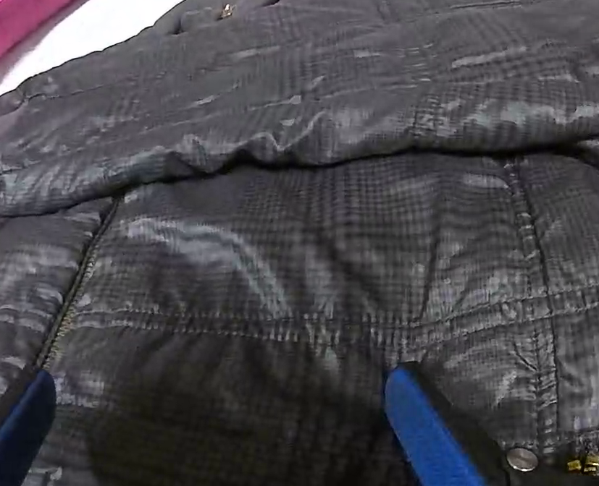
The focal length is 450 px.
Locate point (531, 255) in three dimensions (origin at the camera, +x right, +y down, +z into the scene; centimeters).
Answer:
(6.5, 0.3, 11.3)

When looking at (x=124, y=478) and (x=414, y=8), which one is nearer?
(x=124, y=478)

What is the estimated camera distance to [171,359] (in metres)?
0.117

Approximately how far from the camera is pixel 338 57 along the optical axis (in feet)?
0.553

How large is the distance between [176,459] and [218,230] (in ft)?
0.255

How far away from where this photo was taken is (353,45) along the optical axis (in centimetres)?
17.3

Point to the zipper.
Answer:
(72, 291)

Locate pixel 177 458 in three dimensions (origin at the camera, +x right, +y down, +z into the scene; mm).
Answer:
(-28, 53, 97)

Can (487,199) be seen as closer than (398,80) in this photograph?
Yes

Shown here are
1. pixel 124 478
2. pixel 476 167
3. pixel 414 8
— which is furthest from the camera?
pixel 414 8

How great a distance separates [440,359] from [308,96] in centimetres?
10.2

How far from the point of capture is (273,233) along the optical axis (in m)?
0.141

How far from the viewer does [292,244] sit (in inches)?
5.35

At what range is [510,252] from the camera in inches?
4.54

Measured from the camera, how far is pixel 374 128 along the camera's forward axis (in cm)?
14.5

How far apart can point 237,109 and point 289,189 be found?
0.123 ft

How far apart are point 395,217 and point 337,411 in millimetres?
62

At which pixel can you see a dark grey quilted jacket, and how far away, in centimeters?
(354,241), 13.2 centimeters

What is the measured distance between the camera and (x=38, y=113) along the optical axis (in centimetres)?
20.9
